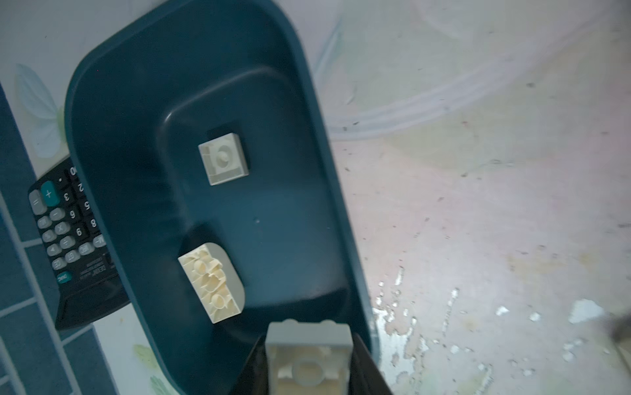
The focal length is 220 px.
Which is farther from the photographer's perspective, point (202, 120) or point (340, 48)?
point (202, 120)

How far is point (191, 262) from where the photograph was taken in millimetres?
196

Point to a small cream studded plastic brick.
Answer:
[309, 358]

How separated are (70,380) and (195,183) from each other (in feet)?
1.003

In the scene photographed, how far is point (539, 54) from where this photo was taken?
0.144 m

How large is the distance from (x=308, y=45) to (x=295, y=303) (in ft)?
0.662

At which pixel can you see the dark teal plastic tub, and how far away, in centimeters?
(119,119), 16.8 centimeters

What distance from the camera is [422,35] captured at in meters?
0.154

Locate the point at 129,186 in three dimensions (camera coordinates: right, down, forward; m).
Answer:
(-0.140, -0.018, 0.173)

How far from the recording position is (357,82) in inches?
6.52

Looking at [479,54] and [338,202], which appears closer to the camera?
[338,202]

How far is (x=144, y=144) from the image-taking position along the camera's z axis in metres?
0.189

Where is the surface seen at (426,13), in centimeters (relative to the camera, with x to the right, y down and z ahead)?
(8.1, -12.6, 15.1)

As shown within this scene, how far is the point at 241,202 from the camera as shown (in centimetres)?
19.8

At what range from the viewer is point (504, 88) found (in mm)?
151

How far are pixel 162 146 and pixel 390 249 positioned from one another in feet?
0.715

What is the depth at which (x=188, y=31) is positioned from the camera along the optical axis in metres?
0.134

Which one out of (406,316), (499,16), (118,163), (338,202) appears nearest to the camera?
(338,202)

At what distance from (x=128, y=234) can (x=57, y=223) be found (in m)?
0.131
